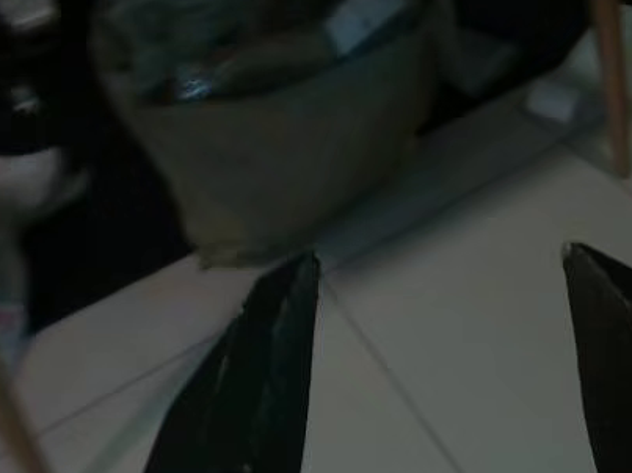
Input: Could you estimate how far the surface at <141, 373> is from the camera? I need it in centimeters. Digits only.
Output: 97.3
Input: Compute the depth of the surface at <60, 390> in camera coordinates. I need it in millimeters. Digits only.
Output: 984
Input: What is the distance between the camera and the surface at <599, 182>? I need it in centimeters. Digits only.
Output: 104.7
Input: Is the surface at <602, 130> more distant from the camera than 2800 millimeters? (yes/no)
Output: no
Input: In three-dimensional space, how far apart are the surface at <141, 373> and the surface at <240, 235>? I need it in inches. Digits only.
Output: 9.4
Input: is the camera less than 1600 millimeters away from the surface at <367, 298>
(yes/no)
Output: yes
